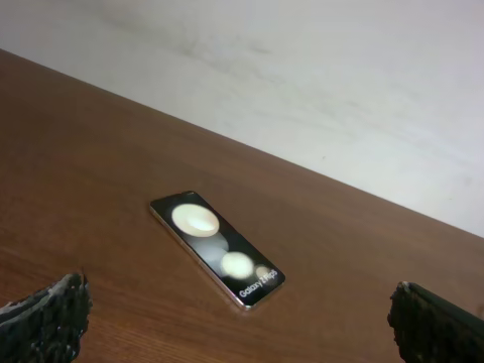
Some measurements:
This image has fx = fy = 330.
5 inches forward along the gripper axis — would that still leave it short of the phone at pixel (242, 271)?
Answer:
Yes
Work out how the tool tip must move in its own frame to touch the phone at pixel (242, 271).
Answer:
Left: 0.2 inches; down: 6.4 inches; forward: 7.7 inches
